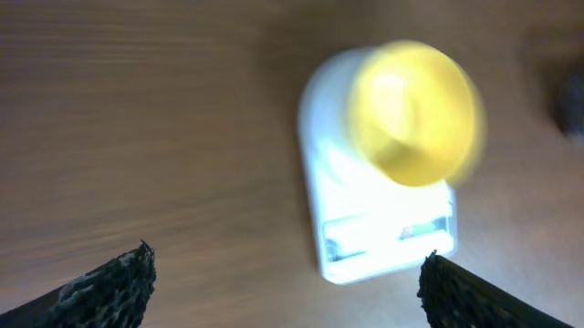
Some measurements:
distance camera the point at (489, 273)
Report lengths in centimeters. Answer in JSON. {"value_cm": 35.7}
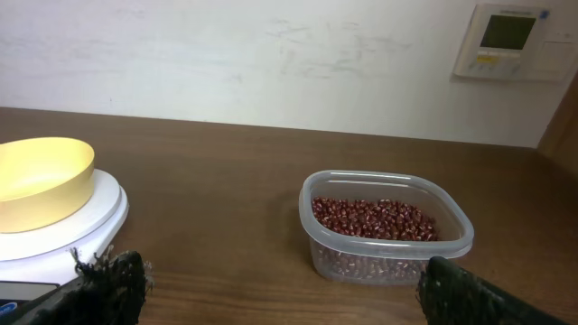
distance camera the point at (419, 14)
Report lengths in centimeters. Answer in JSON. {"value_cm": 52.1}
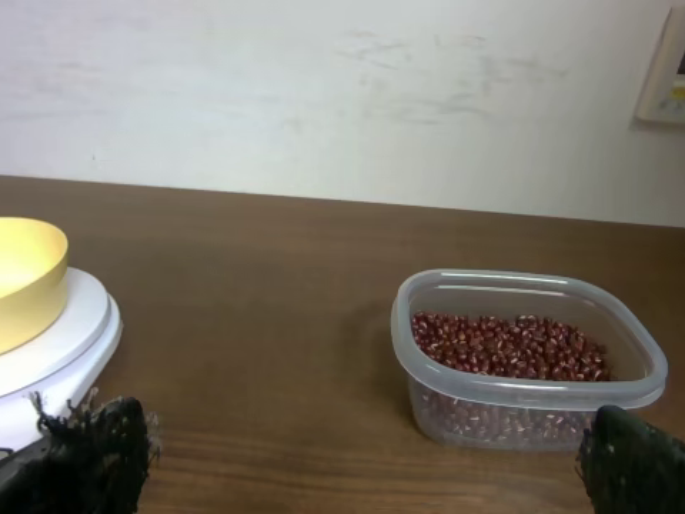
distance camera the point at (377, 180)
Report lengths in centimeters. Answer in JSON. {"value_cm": 61.5}
